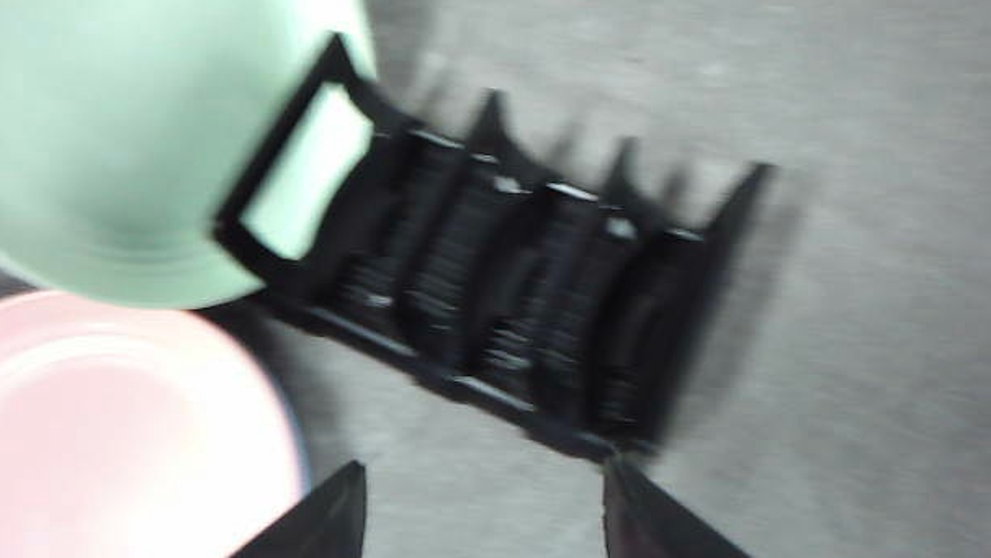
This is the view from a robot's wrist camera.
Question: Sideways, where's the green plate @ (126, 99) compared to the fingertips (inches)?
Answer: Left by 5.6 inches.

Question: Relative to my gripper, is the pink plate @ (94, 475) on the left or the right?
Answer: Left.

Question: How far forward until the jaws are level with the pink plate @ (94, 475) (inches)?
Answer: 6.9 inches.

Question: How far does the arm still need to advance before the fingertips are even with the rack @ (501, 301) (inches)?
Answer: 7.9 inches.

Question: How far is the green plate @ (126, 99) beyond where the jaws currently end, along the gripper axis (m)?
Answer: 0.202 metres.

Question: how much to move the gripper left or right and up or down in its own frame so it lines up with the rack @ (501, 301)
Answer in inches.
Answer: Right by 0.3 inches; down by 1.7 inches.

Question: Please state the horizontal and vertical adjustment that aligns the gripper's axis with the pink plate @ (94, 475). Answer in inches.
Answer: Left by 6.7 inches; down by 4.6 inches.

